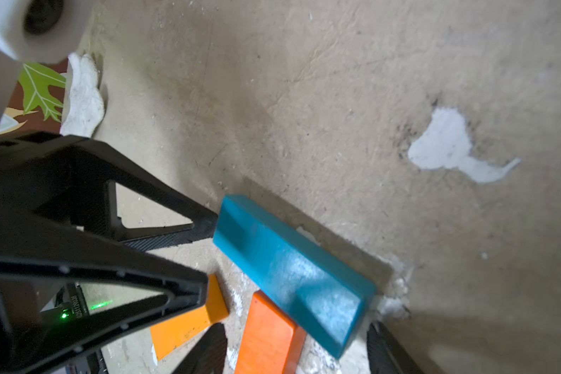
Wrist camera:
(1) To get the tool pointing straight at the orange block at pixel x=262, y=355, which way do I go and by how much? (Unit: cm)
Solution: 1.7 centimeters to the left; 3.0 centimeters down.
(2) Along the gripper's pointing direction, how far is the fingertip plane from the orange block at pixel x=262, y=355? (Unit: cm)
Solution: 1.1 centimeters.
